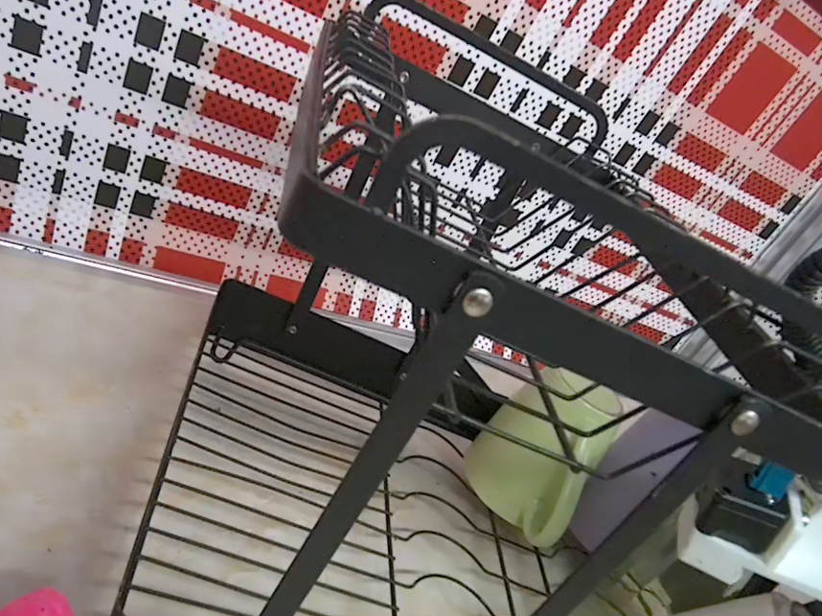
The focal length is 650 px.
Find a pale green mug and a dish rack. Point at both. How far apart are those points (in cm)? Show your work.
Pale green mug: pixel (524, 482), depth ≈ 46.8 cm
Dish rack: pixel (396, 614), depth ≈ 39.4 cm
Gap across the image ≈ 11.9 cm
Depth gap = 46.8 − 39.4 = 7.4 cm
Straight-line distance = √(gap across the image² + depth gap²) = √(11.9² + 7.4²) = 14.0 cm
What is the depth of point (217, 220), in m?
0.604
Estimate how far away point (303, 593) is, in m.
0.242
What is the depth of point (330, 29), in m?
0.348
